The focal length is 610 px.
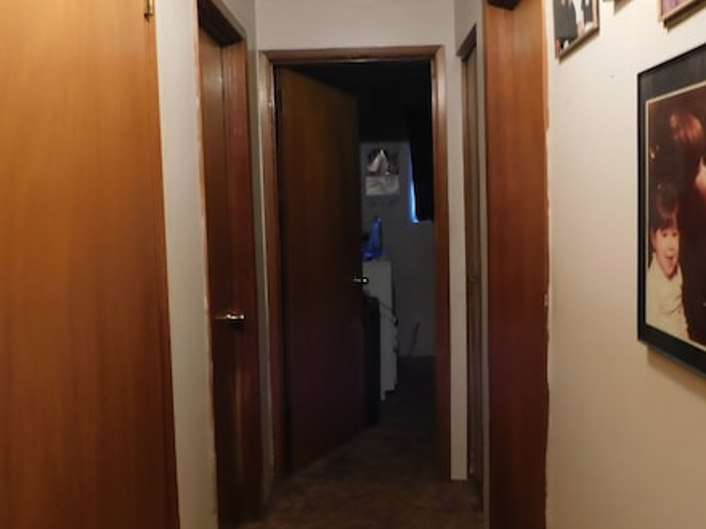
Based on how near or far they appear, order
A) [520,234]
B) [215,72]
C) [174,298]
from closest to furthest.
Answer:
[174,298] < [520,234] < [215,72]

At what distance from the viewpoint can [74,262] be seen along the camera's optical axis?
1.01m

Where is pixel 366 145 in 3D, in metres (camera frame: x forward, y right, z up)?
(5.26, 0.12, 1.05)

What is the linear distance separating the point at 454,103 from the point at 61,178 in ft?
6.84

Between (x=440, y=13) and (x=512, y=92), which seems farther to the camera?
(x=440, y=13)

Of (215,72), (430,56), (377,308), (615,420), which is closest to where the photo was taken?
(615,420)

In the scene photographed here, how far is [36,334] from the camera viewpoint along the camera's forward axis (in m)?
0.90

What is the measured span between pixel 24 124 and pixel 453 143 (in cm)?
212

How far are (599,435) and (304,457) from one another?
7.05ft

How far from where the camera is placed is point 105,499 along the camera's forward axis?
3.72 ft

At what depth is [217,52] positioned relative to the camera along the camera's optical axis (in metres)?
2.37

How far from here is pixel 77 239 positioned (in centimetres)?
102

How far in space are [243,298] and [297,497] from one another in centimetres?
102

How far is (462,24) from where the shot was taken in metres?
2.53

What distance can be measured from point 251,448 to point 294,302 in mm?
724

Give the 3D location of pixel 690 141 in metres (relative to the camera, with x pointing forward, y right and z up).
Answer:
(0.83, 0.47, 0.17)

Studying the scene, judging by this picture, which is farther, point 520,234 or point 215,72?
point 215,72

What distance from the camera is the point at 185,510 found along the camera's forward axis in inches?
62.7

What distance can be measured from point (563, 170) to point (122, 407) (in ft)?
3.53

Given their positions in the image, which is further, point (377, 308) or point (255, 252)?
point (377, 308)

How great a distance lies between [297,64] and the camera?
2.89 meters

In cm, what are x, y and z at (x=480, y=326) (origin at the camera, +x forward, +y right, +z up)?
(261, 55, -26)

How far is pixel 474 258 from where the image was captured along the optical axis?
2.73 m
